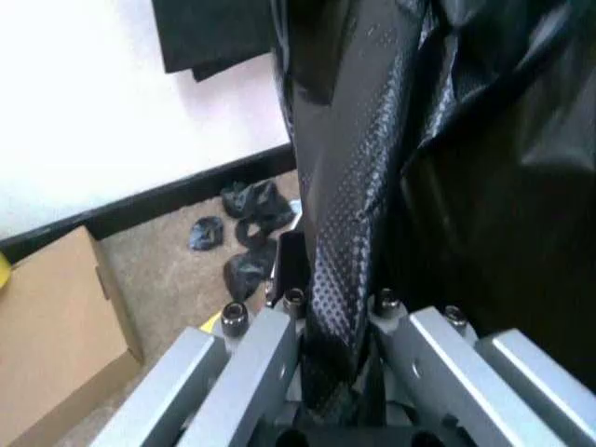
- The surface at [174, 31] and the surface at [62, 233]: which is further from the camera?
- The surface at [62, 233].
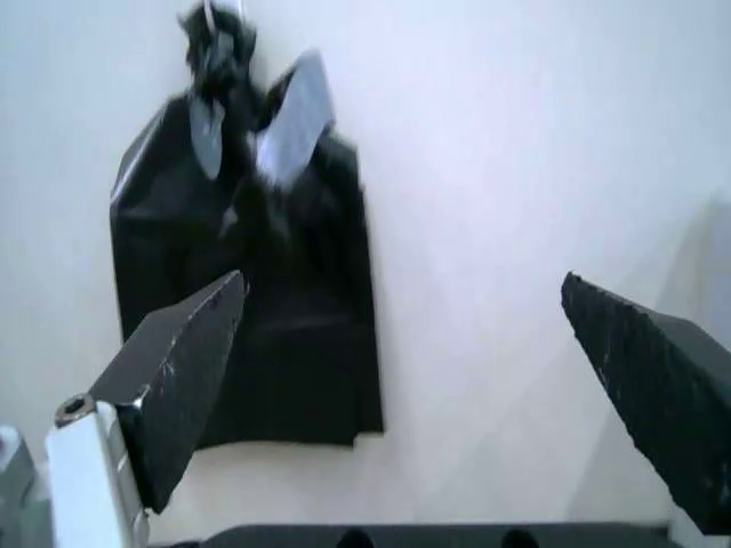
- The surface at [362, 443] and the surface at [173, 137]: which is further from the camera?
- The surface at [362, 443].
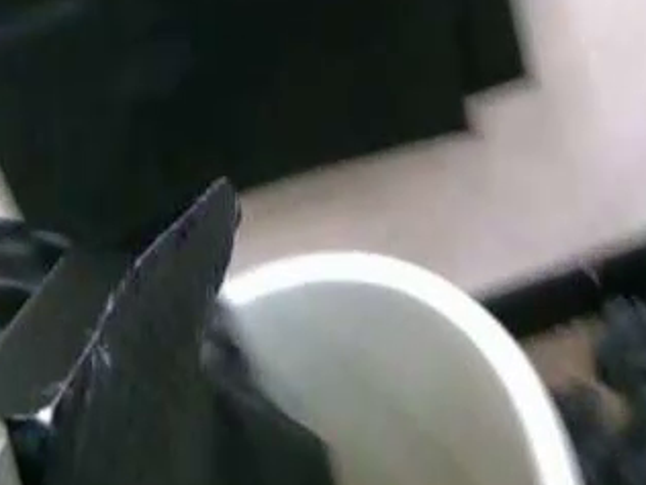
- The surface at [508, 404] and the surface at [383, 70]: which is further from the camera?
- The surface at [383, 70].
